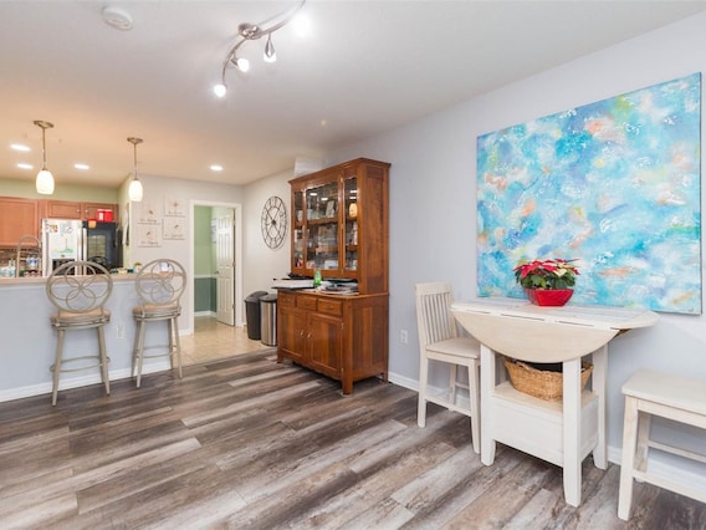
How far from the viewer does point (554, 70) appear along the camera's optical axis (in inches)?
90.9

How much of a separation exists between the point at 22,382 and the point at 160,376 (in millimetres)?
1029

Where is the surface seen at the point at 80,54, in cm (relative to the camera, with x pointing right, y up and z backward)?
(-154, 119, -203)

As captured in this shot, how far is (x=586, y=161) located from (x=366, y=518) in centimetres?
222

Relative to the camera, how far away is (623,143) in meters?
2.02

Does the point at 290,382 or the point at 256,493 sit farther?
the point at 290,382

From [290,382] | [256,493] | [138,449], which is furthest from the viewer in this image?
[290,382]

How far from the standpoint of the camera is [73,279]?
3.08 metres

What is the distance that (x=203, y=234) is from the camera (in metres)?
6.80

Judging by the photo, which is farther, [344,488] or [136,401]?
[136,401]

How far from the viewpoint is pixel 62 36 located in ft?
6.12

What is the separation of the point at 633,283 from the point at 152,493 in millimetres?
2699

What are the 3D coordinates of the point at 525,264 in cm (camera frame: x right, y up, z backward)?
(106, 0, -228)

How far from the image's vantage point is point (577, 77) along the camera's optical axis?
222 centimetres

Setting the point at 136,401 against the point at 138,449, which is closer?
the point at 138,449

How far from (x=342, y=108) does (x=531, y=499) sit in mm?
2763

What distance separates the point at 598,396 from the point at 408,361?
4.97ft

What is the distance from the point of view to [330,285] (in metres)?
3.51

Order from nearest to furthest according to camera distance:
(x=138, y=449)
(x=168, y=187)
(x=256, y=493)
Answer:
1. (x=256, y=493)
2. (x=138, y=449)
3. (x=168, y=187)

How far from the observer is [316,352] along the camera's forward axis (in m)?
3.40

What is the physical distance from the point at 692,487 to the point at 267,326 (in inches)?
157

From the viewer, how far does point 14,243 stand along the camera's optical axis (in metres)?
5.16

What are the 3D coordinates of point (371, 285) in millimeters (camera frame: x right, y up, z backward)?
(158, -183, -3264)
